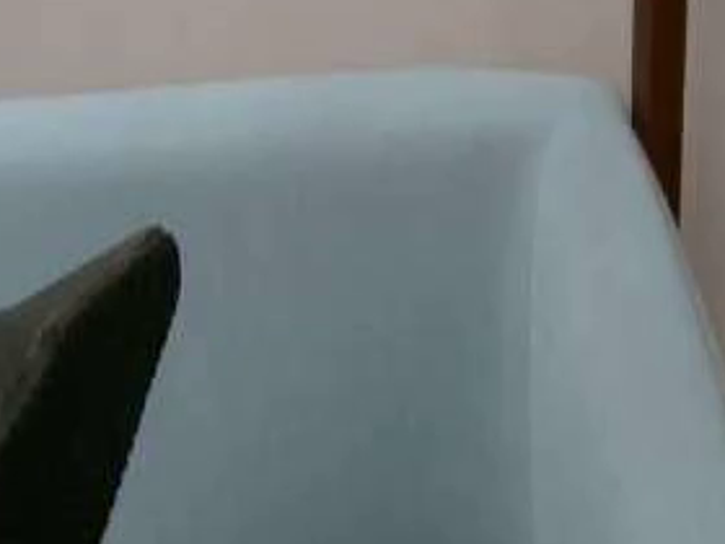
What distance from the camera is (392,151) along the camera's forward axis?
0.741 metres

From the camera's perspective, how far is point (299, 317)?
2.527 feet

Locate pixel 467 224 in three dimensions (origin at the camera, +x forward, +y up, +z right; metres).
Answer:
(0.748, 0.033, 0.096)

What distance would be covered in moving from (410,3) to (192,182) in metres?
0.250

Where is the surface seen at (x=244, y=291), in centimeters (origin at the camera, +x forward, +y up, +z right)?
(76.7, -1.3, -10.3)

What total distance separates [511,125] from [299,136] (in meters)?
0.188

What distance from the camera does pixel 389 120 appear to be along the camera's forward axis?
749 mm

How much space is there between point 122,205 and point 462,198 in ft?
0.976

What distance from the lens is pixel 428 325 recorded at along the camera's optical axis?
0.769 meters

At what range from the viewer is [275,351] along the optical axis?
77.8 centimetres

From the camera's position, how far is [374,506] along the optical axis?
2.659 ft

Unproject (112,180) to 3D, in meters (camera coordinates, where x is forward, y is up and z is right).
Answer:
(0.756, 0.061, -0.215)

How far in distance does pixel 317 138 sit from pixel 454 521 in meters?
0.307

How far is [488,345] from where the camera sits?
77.1 cm

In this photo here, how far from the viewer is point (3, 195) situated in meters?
0.763

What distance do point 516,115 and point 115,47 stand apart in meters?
0.396

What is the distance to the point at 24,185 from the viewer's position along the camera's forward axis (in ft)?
2.480
